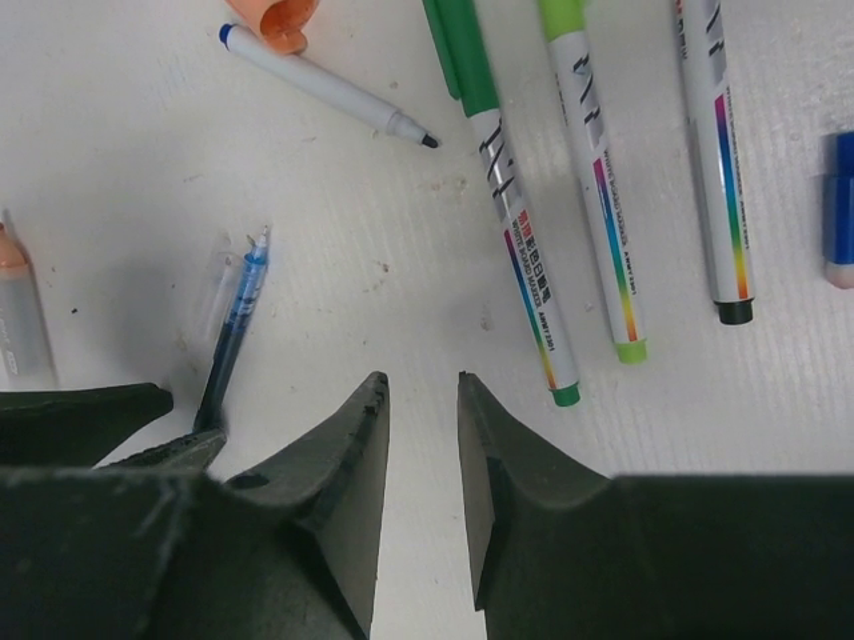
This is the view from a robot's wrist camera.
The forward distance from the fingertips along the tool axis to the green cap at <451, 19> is 8.3 cm.
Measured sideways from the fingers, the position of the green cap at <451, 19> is 0.8 cm right.
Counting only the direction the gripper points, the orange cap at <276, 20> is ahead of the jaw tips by 10.1 cm.
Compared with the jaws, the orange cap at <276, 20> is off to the left.
